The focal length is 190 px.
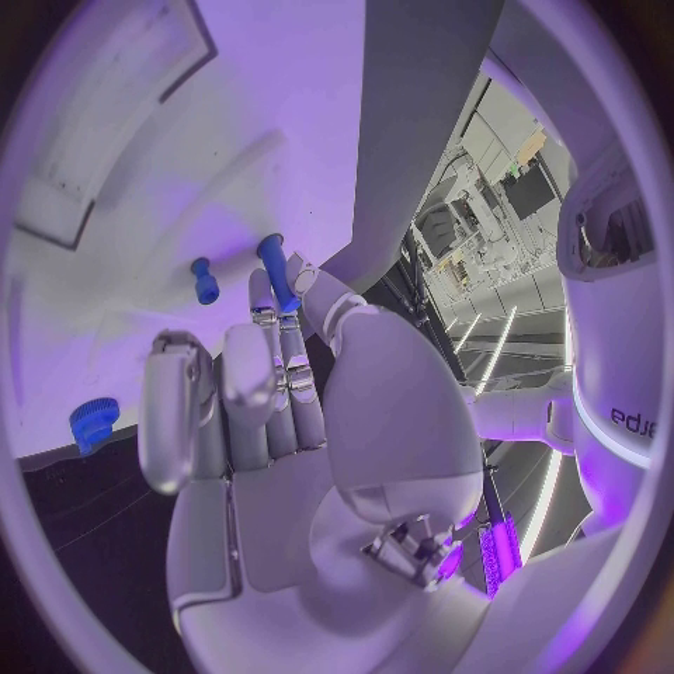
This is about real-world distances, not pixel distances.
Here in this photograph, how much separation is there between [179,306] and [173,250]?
0.152 ft

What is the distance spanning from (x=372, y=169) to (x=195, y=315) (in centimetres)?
17.5

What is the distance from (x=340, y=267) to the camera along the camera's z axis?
0.287m

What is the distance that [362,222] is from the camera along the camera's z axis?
0.209m

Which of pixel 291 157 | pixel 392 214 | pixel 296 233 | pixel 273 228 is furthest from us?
pixel 392 214

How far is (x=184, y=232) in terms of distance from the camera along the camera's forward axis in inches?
2.92

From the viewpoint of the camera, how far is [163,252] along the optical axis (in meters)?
0.072

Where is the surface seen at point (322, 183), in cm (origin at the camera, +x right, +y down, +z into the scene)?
(-0.6, -8.5, 11.6)

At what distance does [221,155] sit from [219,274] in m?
0.071

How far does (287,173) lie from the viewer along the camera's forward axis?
0.301 ft

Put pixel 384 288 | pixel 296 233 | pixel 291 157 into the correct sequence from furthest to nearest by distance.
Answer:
pixel 384 288 > pixel 296 233 > pixel 291 157

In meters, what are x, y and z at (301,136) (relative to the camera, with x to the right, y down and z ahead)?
(-0.015, -0.082, 0.077)

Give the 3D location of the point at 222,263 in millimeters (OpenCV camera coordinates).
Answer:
(-72, -39, 112)

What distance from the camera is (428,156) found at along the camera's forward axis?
163 millimetres

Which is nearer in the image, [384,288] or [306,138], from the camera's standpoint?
[306,138]

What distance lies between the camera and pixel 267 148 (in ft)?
0.235

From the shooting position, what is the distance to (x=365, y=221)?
210 millimetres

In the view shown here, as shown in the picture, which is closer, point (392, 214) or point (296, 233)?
point (296, 233)

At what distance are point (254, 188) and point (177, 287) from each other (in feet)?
0.227

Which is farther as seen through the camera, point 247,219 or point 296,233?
point 296,233

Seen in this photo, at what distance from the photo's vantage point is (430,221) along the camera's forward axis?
1.489 m

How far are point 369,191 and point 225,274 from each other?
14.3 centimetres

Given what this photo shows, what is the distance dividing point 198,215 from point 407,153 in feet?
0.586
